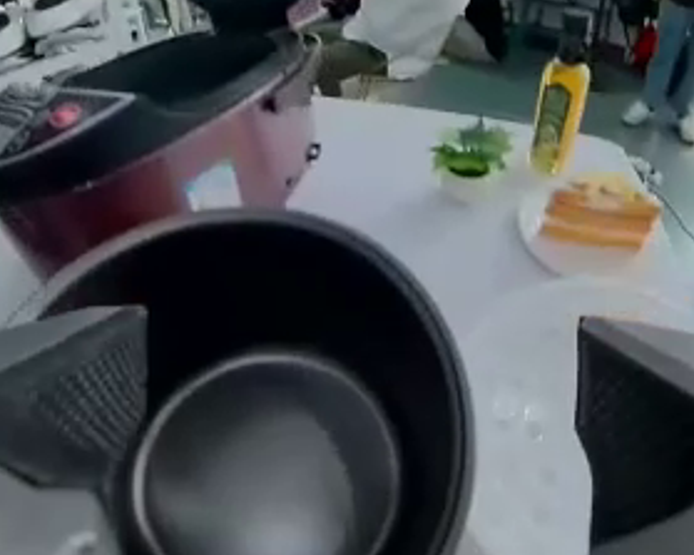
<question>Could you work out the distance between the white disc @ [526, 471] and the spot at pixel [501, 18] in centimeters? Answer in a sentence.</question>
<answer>The distance separating the white disc @ [526, 471] and the spot at pixel [501, 18] is roughly 283 cm.</answer>
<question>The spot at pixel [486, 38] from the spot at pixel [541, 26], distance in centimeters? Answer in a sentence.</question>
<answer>The direct distance between the spot at pixel [486, 38] and the spot at pixel [541, 26] works out to 82 cm.</answer>
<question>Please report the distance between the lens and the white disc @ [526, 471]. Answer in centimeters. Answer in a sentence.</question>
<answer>The distance from the camera to the white disc @ [526, 471] is 24 cm.</answer>
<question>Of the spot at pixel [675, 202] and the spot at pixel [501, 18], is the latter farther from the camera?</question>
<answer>Yes</answer>
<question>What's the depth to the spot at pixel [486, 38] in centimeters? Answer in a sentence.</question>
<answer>The spot at pixel [486, 38] has a depth from the camera of 224 cm.</answer>
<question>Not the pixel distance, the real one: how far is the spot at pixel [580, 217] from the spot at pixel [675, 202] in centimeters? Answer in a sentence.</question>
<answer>The direct distance between the spot at pixel [580, 217] and the spot at pixel [675, 202] works out to 156 cm.</answer>
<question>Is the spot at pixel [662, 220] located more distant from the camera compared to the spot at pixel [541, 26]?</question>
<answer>No</answer>
